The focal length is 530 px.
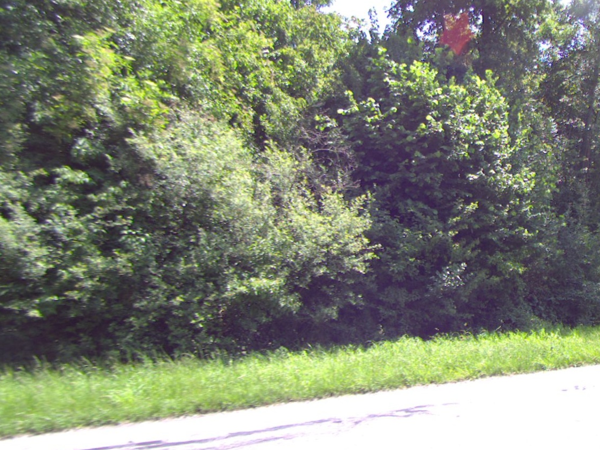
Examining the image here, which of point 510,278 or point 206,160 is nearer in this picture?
point 206,160

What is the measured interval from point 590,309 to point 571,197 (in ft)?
13.4

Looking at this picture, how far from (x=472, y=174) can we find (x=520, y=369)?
213 inches

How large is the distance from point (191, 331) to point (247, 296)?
108 cm

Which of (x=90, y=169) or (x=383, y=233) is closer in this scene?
(x=90, y=169)

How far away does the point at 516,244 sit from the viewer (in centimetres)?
1101

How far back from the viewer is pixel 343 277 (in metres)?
9.94

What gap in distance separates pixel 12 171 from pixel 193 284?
2936 mm

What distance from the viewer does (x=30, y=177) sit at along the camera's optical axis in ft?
27.5

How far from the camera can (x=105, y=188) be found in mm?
8295

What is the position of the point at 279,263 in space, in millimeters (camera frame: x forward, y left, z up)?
(9117, 324, -641)

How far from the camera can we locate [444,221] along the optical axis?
12.6 meters

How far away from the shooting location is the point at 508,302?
11.4 m

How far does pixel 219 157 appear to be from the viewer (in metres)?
9.79

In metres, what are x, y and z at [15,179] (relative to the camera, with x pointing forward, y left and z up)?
(7.75, 3.71, 0.56)

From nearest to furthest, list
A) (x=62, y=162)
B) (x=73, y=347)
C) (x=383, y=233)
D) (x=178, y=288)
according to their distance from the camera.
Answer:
(x=73, y=347) < (x=178, y=288) < (x=62, y=162) < (x=383, y=233)

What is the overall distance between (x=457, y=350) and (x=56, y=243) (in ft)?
19.0

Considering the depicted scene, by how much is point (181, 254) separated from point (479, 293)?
643 centimetres

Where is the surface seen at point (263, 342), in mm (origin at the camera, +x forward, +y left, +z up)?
(9165, 603, -1944)

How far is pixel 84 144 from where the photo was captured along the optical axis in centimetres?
884

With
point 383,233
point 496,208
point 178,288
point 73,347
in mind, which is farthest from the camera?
point 496,208

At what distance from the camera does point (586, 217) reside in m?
14.4

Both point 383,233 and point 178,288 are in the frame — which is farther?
point 383,233
